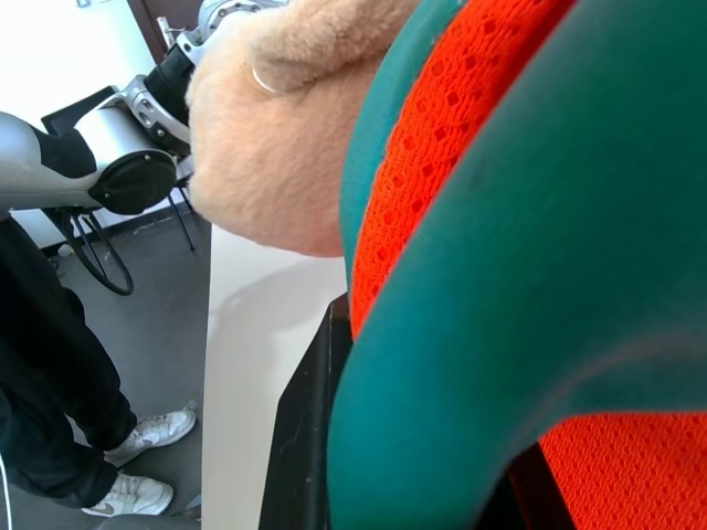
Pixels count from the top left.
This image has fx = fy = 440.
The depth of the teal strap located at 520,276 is 51 mm.
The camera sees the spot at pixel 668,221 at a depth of 52 mm.
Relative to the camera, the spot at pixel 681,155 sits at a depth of 49 mm.
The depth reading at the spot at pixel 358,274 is 66 mm.
